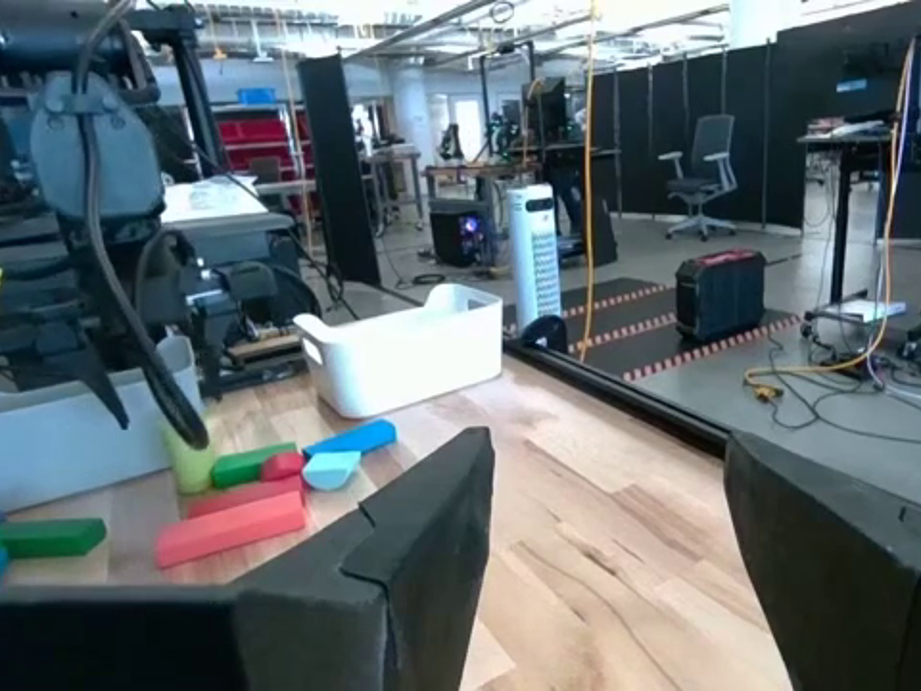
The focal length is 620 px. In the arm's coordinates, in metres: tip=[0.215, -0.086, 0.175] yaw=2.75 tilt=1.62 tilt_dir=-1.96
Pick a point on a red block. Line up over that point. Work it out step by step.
Red block: at (269, 517)
Where the gripper would land: below the image
Gap right in the image ≈ -0.217 m
Gap up in the image ≈ 0.269 m
Image right, in the arm's axes = (cos(yaw), sin(yaw)) = (cos(2.75), sin(2.75)) = (-0.924, 0.382)
Image up, in the arm's axes = (-sin(yaw), cos(yaw)) = (-0.382, -0.924)
Move = gap right × image right + gap up × image up = -0.217 × (-0.924, 0.382) + 0.269 × (-0.382, -0.924) = (0.098, -0.331) m
Goal = tip + move = (0.215, -0.086) + (0.098, -0.331) = (0.313, -0.417) m
Distance to move = √(0.098² + (-0.331)²) = 0.345 m
Lined up before moving (within 0.02 m)? 0.345 ≥ 0.02, so no
